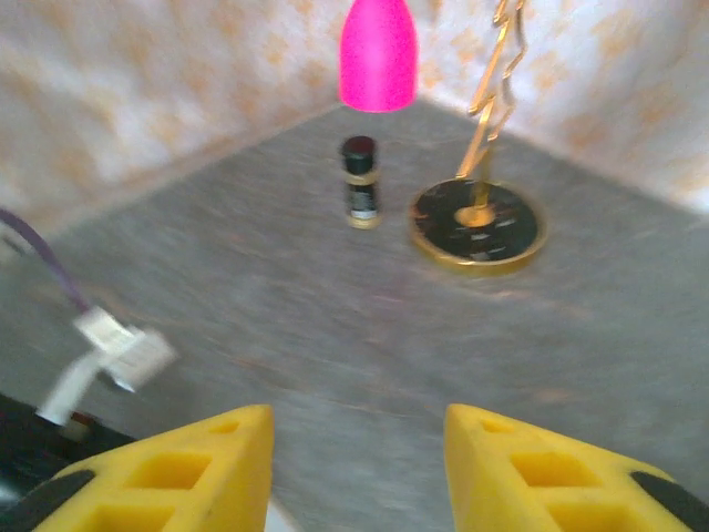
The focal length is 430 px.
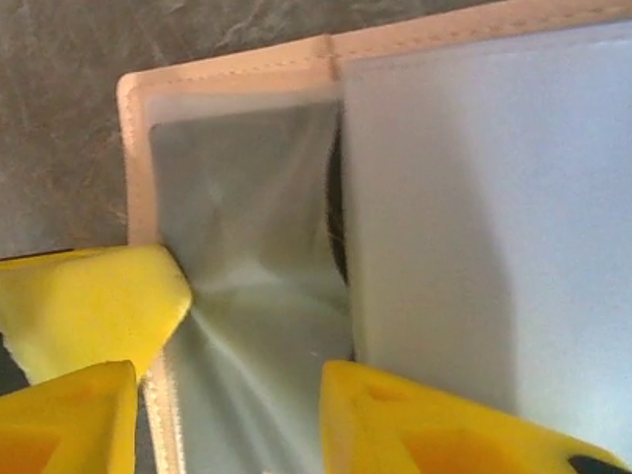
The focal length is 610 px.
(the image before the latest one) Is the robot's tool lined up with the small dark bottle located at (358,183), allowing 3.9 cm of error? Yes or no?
No
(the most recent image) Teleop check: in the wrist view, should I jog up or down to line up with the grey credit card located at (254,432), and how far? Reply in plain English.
Move 3.0 cm down.
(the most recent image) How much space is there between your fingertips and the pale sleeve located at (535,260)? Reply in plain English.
4.8 cm in a straight line.
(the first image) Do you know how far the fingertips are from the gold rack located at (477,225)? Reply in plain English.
I estimate 42.3 cm.
